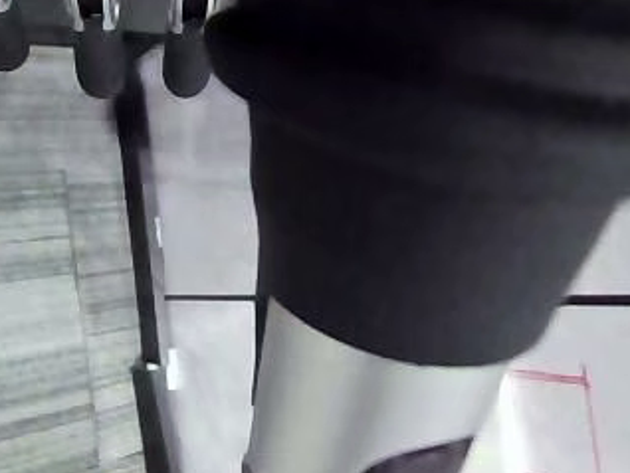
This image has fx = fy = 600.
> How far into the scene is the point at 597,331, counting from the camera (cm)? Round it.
Roughly 37cm.
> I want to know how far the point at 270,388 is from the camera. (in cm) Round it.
Roughly 9cm.
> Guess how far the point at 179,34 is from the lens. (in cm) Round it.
Roughly 14cm.
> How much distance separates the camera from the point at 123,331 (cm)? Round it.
Roughly 67cm.
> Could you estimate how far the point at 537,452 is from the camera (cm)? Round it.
Roughly 41cm.
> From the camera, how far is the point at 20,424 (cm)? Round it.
Roughly 60cm.
